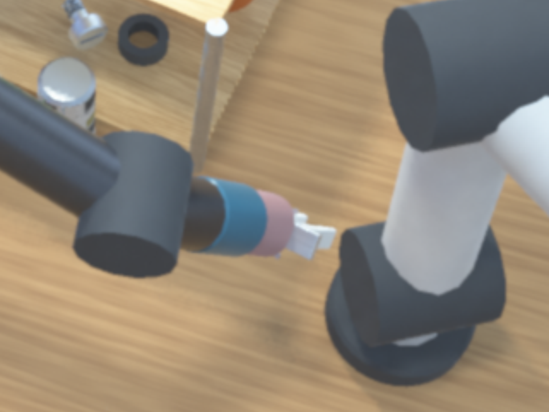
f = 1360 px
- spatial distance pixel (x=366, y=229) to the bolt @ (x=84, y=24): 1.2 ft
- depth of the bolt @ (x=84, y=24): 4.4 ft
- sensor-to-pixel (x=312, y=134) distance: 4.5 ft
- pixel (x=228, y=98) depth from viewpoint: 4.5 ft
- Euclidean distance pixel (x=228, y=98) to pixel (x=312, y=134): 0.3 ft
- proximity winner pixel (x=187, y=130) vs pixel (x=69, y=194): Pixel (x=69, y=194)
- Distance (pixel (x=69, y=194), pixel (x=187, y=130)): 1.7 ft
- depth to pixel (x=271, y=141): 4.5 ft
